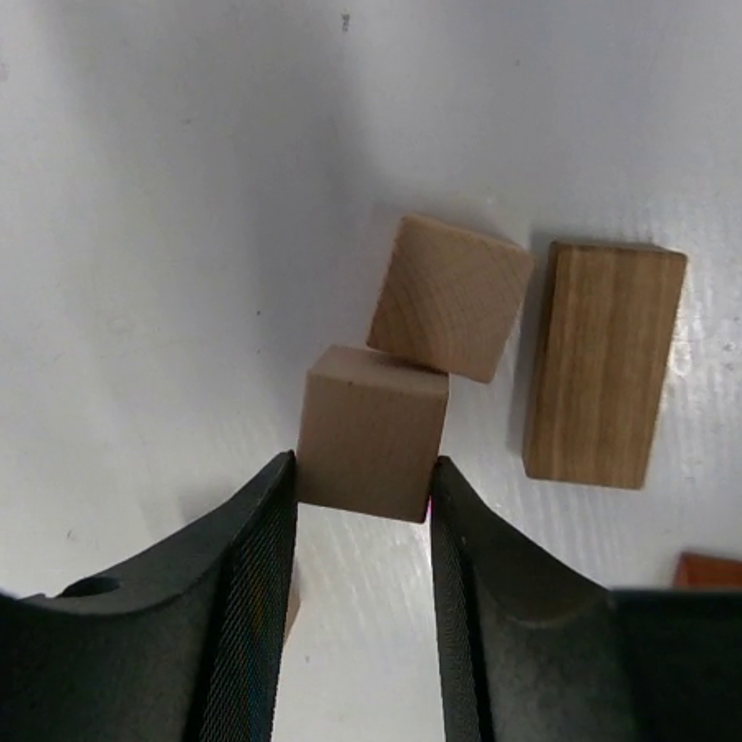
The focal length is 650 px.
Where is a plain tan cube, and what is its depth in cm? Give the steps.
Location: (375, 408)
Endpoints: (301, 420), (439, 445)
Size in pixels = √((439 - 301)² + (445 - 420)²) = 140 px
True size ≈ 3.0 cm
Depth = focal length × true size / size in pixels = 650 × 3.0 / 140 = 13.9 cm
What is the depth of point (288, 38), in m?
0.15
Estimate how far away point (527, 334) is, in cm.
16.9
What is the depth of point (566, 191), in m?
0.16
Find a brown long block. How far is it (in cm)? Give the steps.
Location: (612, 298)
Endpoints: (587, 482), (619, 247)
Size in pixels = √((619 - 587)² + (482 - 247)²) = 237 px
True size ≈ 5.9 cm
Depth = focal length × true size / size in pixels = 650 × 5.9 / 237 = 16.2 cm
